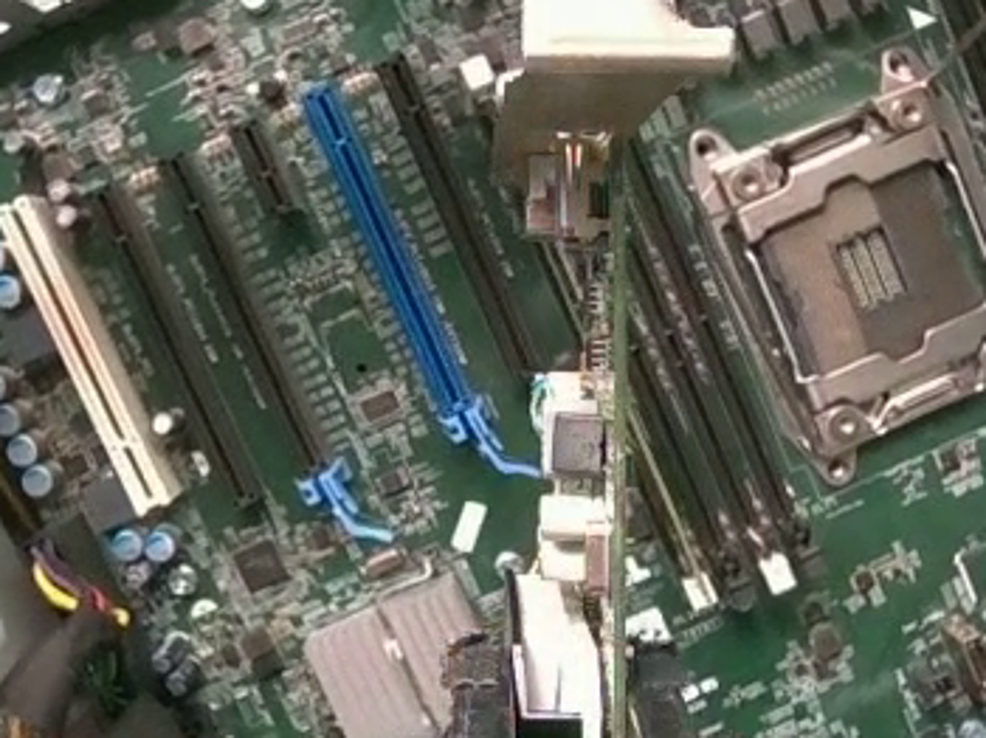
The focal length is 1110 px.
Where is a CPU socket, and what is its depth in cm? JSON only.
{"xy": [877, 274], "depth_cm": 29.8}
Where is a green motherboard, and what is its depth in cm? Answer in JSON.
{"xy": [964, 604], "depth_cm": 30.9}
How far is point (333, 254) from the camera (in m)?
0.292
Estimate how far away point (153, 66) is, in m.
0.287
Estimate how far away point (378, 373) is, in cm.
29.6
